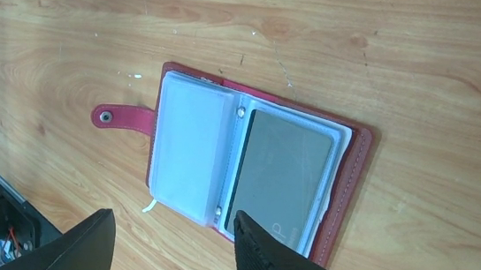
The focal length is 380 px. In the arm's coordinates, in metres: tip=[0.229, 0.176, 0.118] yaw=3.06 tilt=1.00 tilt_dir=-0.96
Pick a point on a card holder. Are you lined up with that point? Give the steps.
Card holder: pixel (255, 154)
Going straight down, the gripper lands at: (291, 183)
Offset right in the image ~ -0.024 m
Offset up in the image ~ 0.014 m
Image right, in the arm's axes = (cos(yaw), sin(yaw)) = (cos(3.06), sin(3.06)) = (-0.997, 0.082)
Image up, in the arm's axes = (-sin(yaw), cos(yaw)) = (-0.082, -0.997)
Move = offset right * image right + offset up * image up = -0.024 * (-0.997, 0.082) + 0.014 * (-0.082, -0.997) = (0.023, -0.016) m
New position = tip + move = (0.229, 0.176) + (0.023, -0.016) = (0.252, 0.160) m
Length of the move = sqrt(0.023**2 + (-0.016)**2) = 0.028 m
Lined up (within 0.02 m)? 0.028 >= 0.02, so no
